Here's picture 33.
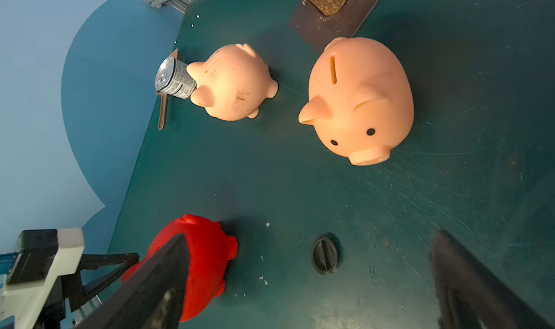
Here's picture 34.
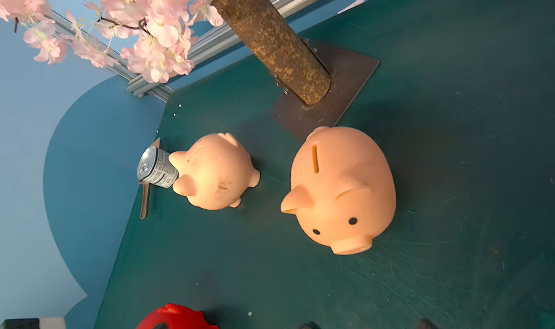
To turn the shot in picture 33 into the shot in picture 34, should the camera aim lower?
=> no
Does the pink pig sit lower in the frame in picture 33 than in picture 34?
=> no
